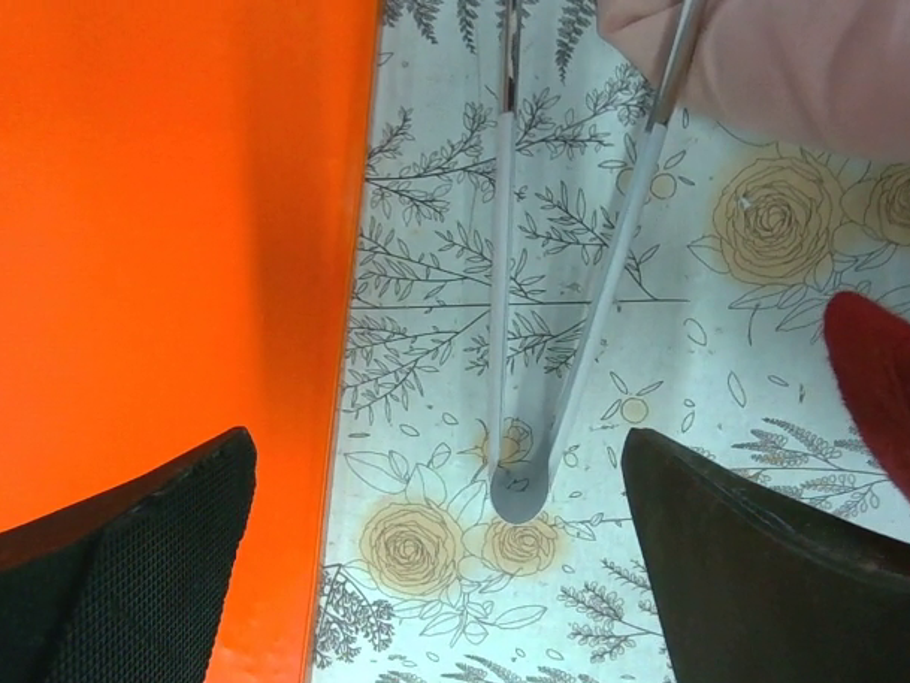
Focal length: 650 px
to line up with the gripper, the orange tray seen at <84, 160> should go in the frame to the right.
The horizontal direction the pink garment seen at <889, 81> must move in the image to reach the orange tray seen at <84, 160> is left.
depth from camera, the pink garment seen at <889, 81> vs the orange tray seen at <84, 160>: closer
